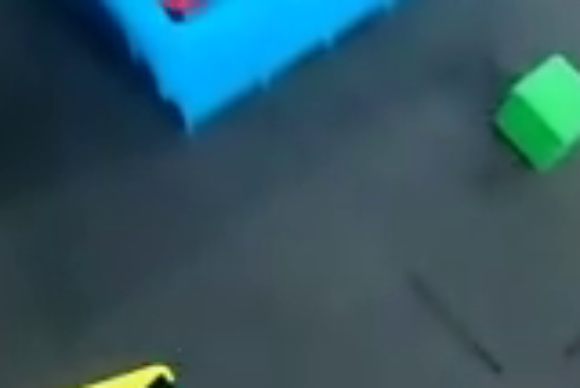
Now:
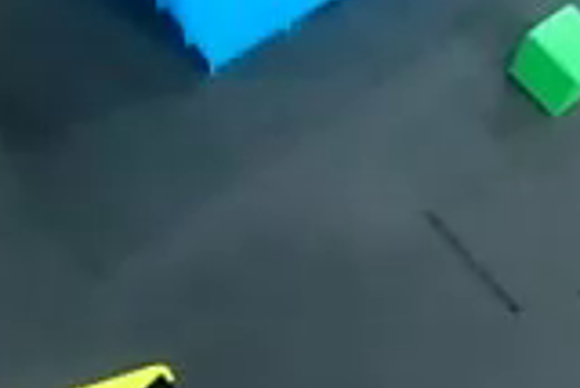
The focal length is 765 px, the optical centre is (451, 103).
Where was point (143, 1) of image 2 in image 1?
[117, 51]
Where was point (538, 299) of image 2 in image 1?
[522, 360]
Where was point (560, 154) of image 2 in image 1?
[546, 210]
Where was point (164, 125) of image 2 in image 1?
[142, 182]
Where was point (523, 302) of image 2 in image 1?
[507, 364]
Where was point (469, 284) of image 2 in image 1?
[452, 347]
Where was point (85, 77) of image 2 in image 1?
[61, 131]
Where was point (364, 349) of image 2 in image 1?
out of view
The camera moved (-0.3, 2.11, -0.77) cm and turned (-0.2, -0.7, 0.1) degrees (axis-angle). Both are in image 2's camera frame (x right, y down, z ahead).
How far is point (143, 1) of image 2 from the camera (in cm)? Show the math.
In image 1: (117, 51)
Lens distortion: too large to triangulate
Depth by eye ~ 31.4 cm
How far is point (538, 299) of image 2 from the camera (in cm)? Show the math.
In image 1: (522, 360)
Lens distortion: too large to triangulate
Depth by eye ~ 28.4 cm
